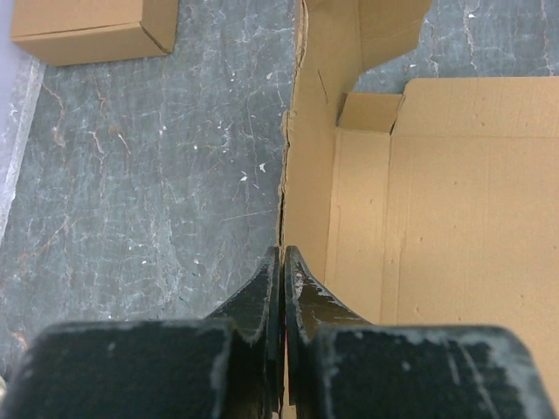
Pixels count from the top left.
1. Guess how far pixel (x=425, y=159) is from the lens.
~0.351 meters.
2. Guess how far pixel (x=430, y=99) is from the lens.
~0.352 meters.
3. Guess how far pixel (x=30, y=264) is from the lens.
~0.445 meters.
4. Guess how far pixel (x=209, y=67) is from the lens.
~0.423 meters.
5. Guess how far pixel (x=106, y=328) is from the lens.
~0.034 meters.
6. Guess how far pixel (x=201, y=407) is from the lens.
~0.030 meters.
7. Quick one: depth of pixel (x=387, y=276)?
~0.345 meters.
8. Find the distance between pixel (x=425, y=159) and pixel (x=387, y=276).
~0.127 meters.
